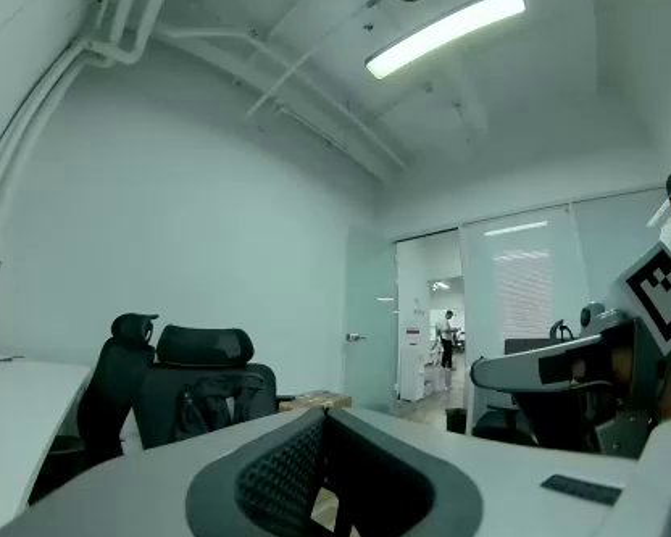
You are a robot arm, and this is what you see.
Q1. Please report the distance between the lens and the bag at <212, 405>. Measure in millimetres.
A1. It's roughly 669 millimetres from the lens.

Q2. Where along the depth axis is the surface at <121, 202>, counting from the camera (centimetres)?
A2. The surface at <121, 202> sits about 134.0 centimetres away.

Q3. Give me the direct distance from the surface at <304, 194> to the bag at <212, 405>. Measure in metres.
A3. Roughly 2.476 metres.

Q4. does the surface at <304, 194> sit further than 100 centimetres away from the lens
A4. Yes.

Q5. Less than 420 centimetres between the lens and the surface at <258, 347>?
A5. Yes.

